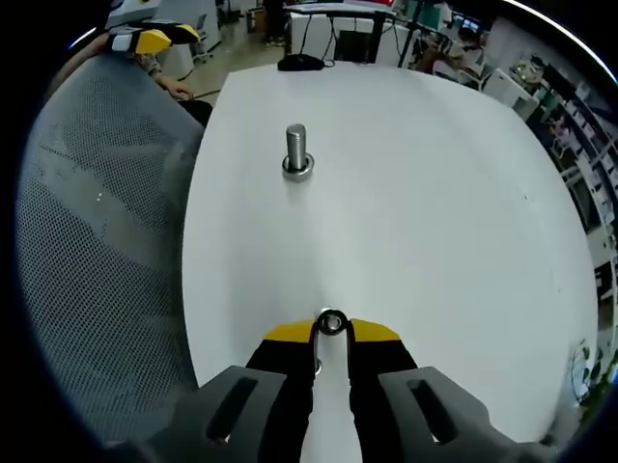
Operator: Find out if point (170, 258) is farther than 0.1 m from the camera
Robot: yes
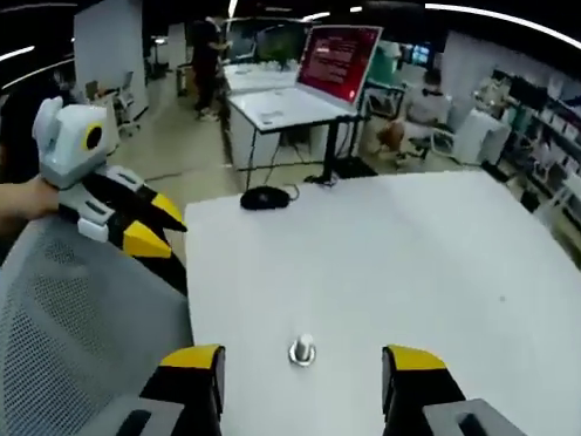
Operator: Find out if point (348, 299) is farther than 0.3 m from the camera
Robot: yes
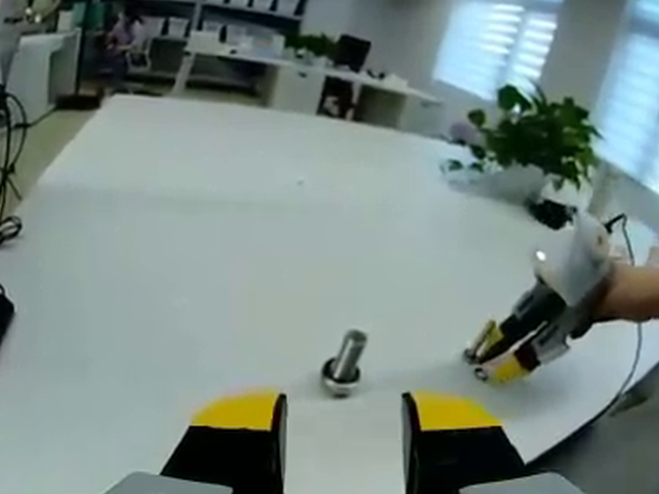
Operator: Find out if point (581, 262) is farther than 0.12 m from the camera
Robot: yes
